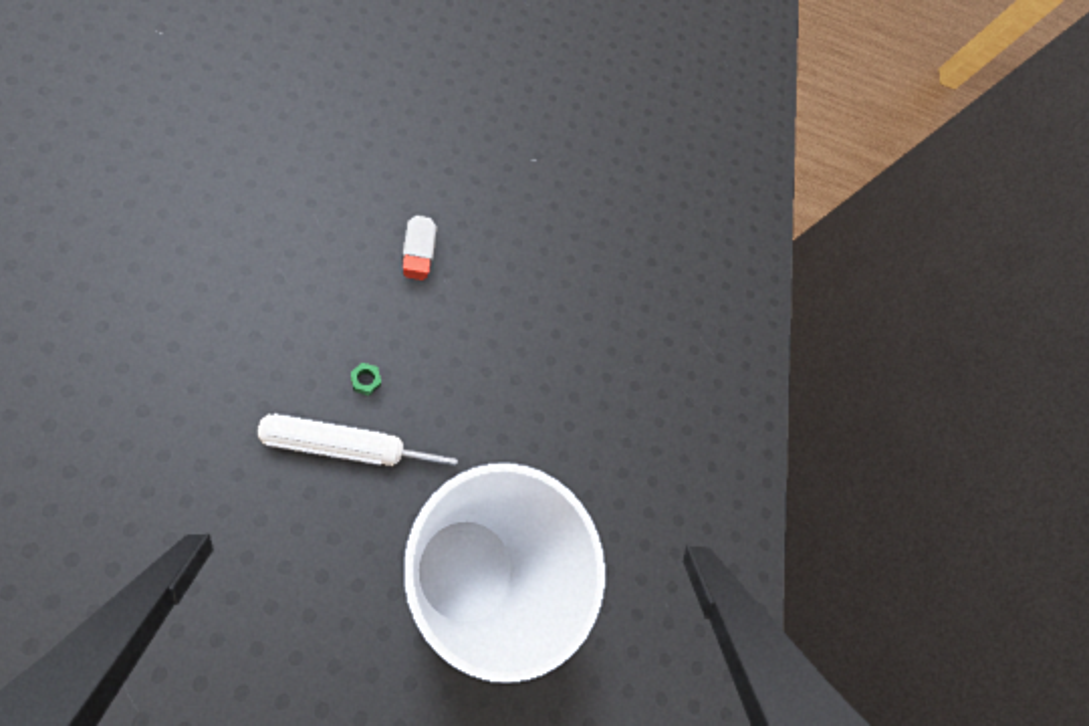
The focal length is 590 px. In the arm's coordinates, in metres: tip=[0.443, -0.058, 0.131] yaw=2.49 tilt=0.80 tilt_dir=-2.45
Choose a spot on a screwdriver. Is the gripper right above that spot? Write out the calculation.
Screwdriver: pixel (337, 442)
Spot straight below the gripper: (387, 568)
Offset right in the image ≈ -0.034 m
Offset up in the image ≈ 0.064 m
Image right, in the arm's axes = (cos(yaw), sin(yaw)) = (cos(2.49), sin(2.49)) = (-0.795, 0.606)
Image up, in the arm's axes = (-sin(yaw), cos(yaw)) = (-0.606, -0.795)
Move = offset right * image right + offset up * image up = -0.034 * (-0.795, 0.606) + 0.064 * (-0.606, -0.795) = (-0.012, -0.071) m
New position = tip + move = (0.443, -0.058) + (-0.012, -0.071) = (0.431, -0.129) m
Distance to move = sqrt((-0.012)^2 + (-0.071)^2) = 0.072 m
Lined up (within 0.02 m)? 0.072 >= 0.02, so no
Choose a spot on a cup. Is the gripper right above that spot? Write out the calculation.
Cup: pixel (505, 571)
Spot straight below the gripper: (387, 568)
Offset right in the image ≈ 0.064 m
Offset up in the image ≈ 0.000 m
Image right, in the arm's axes = (cos(yaw), sin(yaw)) = (cos(2.49), sin(2.49)) = (-0.795, 0.606)
Image up, in the arm's axes = (-sin(yaw), cos(yaw)) = (-0.606, -0.795)
Move = offset right * image right + offset up * image up = 0.064 * (-0.795, 0.606) + 0.000 * (-0.606, -0.795) = (-0.051, 0.039) m
New position = tip + move = (0.443, -0.058) + (-0.051, 0.039) = (0.392, -0.019) m
Distance to move = sqrt((-0.051)^2 + 0.039^2) = 0.064 m
Lined up (within 0.02 m)? 0.064 >= 0.02, so no
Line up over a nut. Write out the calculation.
Nut: pixel (366, 388)
Spot straight below the gripper: (387, 568)
Offset right in the image ≈ -0.022 m
Offset up in the image ≈ 0.098 m
Image right, in the arm's axes = (cos(yaw), sin(yaw)) = (cos(2.49), sin(2.49)) = (-0.795, 0.606)
Image up, in the arm's axes = (-sin(yaw), cos(yaw)) = (-0.606, -0.795)
Move = offset right * image right + offset up * image up = -0.022 * (-0.795, 0.606) + 0.098 * (-0.606, -0.795) = (-0.042, -0.091) m
New position = tip + move = (0.443, -0.058) + (-0.042, -0.091) = (0.401, -0.149) m
Distance to move = sqrt((-0.042)^2 + (-0.091)^2) = 0.100 m
Lined up already (within 0.02 m)? 0.100 >= 0.02, so no
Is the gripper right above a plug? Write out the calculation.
Plug: pixel (418, 247)
Spot straight below the gripper: (387, 568)
Offset right in the image ≈ 0.002 m
Offset up in the image ≈ 0.193 m
Image right, in the arm's axes = (cos(yaw), sin(yaw)) = (cos(2.49), sin(2.49)) = (-0.795, 0.606)
Image up, in the arm's axes = (-sin(yaw), cos(yaw)) = (-0.606, -0.795)
Move = offset right * image right + offset up * image up = 0.002 * (-0.795, 0.606) + 0.193 * (-0.606, -0.795) = (-0.119, -0.152) m
New position = tip + move = (0.443, -0.058) + (-0.119, -0.152) = (0.324, -0.210) m
Distance to move = sqrt((-0.119)^2 + (-0.152)^2) = 0.193 m
Lined up (within 0.02 m)? 0.193 >= 0.02, so no
